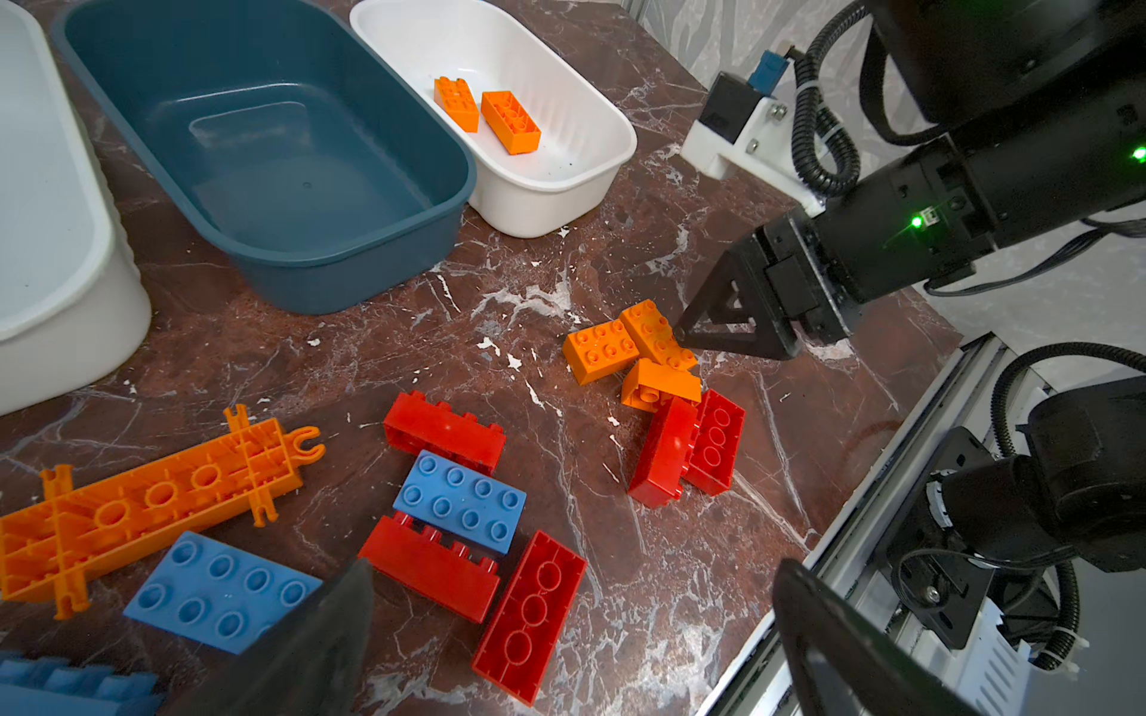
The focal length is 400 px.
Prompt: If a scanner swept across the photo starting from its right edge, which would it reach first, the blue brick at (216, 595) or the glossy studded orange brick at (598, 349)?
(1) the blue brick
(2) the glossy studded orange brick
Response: (2)

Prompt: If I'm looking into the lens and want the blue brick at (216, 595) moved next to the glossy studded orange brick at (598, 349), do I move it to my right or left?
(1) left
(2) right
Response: (1)

